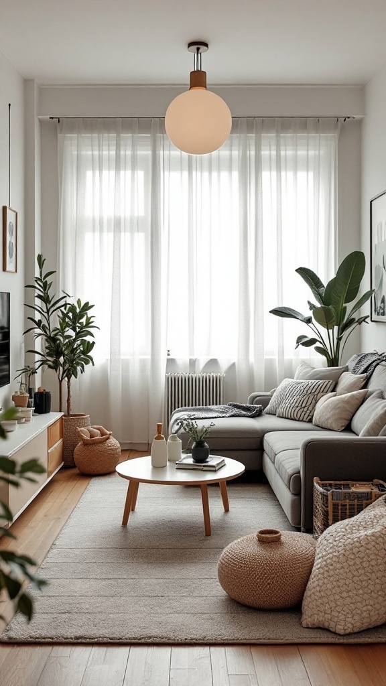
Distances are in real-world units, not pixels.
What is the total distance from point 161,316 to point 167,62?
82.9 inches

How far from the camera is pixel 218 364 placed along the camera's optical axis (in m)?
5.79

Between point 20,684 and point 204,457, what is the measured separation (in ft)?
5.95

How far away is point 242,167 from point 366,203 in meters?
1.14

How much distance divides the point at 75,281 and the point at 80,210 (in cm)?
64

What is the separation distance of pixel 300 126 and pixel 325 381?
239 centimetres

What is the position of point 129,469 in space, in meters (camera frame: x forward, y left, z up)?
(3.72, 0.37, -0.74)

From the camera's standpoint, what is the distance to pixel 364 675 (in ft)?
7.08

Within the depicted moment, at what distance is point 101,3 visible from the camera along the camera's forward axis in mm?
4051

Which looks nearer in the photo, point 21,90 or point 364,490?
point 364,490

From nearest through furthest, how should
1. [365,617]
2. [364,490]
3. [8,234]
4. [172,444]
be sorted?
[365,617], [364,490], [172,444], [8,234]

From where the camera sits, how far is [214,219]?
18.8 ft

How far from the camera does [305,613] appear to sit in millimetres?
2500

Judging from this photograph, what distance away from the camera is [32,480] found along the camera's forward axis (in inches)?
38.7

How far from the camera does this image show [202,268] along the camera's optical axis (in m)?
5.73

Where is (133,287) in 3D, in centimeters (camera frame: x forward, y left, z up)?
(570, 53, 50)

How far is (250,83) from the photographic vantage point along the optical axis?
18.2 ft

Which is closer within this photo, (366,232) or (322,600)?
(322,600)

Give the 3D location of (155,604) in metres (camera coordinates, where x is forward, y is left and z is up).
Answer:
(2.66, 0.16, -1.09)

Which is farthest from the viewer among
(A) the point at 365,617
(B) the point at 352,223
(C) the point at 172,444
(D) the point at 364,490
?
(B) the point at 352,223

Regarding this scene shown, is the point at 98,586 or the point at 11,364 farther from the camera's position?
the point at 11,364

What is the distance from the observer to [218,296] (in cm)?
575

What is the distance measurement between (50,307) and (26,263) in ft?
1.88
